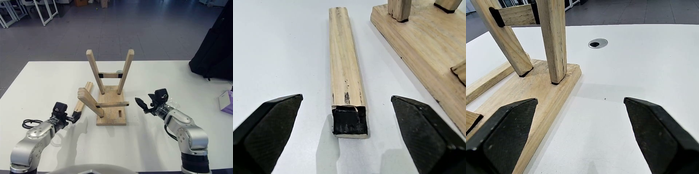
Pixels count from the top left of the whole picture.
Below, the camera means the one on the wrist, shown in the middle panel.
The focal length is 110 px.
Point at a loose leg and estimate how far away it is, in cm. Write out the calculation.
Pixel: (344, 68)
Edges: (330, 73), (360, 72)
Apparent size = sqrt((360 - 330)**2 + (73 - 72)**2) = 30 px
Real size ~ 3.5 cm
Depth = focal length * real size / apparent size = 110 * 3.5 / 30 = 12.8 cm
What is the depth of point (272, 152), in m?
0.062
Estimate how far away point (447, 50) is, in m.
0.140
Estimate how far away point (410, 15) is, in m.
0.186
